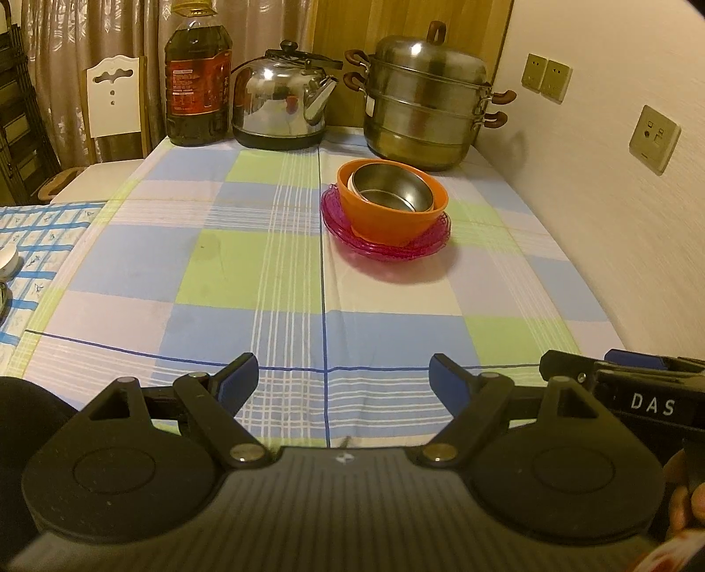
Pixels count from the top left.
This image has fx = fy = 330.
> Which is farther away in this picture, pixel (325, 287) or pixel (496, 167)? Format: JSON
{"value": "pixel (496, 167)"}
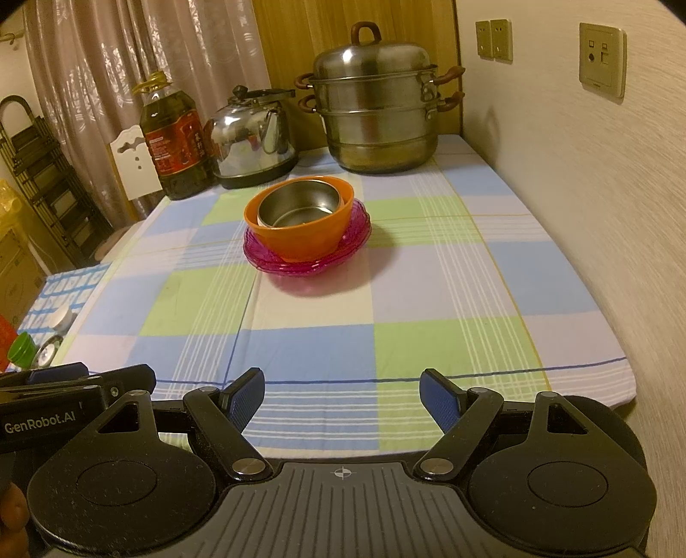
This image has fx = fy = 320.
> Which is farther away in this picture, pixel (302, 163) or pixel (421, 450)? Format: JSON
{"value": "pixel (302, 163)"}
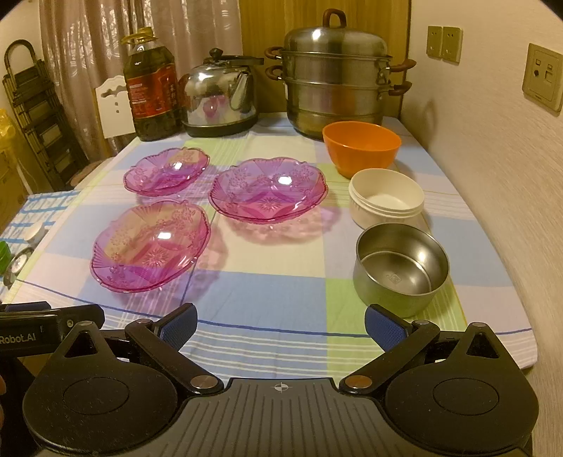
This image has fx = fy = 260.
> Which is farther away in this picture, pixel (288, 206) or pixel (138, 63)? Format: JSON
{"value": "pixel (138, 63)"}
